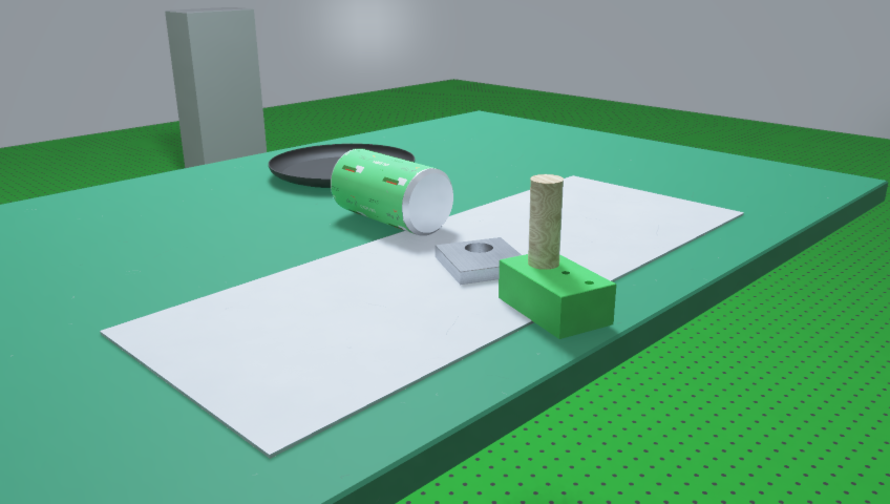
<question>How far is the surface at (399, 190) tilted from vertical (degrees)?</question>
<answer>29 degrees</answer>
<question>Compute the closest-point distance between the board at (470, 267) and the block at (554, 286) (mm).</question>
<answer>27 mm</answer>
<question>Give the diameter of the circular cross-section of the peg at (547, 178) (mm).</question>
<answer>24 mm</answer>
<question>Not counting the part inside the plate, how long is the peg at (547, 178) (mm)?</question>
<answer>67 mm</answer>
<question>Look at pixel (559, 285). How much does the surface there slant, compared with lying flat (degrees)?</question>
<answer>0 degrees</answer>
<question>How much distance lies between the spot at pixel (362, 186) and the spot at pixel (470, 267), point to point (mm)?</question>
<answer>173 mm</answer>
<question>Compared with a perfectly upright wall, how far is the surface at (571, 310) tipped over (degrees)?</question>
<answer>0 degrees</answer>
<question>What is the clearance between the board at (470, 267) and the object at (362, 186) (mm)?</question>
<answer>46 mm</answer>
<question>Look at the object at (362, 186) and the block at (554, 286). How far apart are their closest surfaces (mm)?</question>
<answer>148 mm</answer>
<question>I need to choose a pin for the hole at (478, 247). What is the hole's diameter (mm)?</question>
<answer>26 mm</answer>
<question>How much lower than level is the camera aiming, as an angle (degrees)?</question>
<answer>21 degrees</answer>
